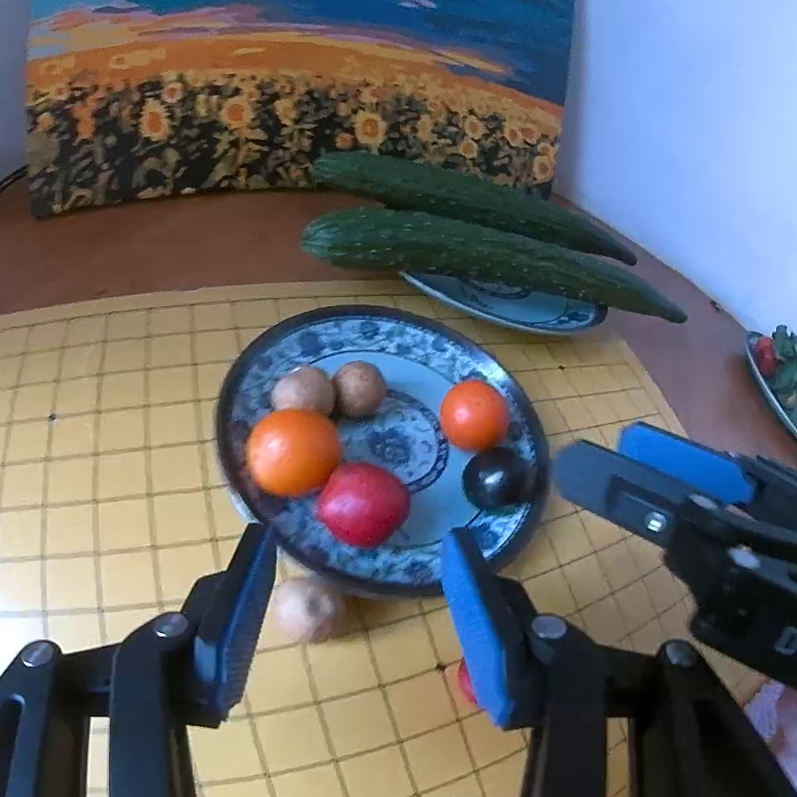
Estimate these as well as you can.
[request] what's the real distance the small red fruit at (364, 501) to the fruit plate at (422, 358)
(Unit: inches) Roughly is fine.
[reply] My estimate is 4 in.
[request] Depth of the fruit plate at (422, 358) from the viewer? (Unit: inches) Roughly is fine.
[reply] 9 in or so.
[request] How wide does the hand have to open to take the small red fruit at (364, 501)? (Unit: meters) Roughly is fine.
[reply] About 0.03 m.
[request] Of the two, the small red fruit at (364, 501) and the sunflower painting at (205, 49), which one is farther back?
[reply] Looks like the sunflower painting.
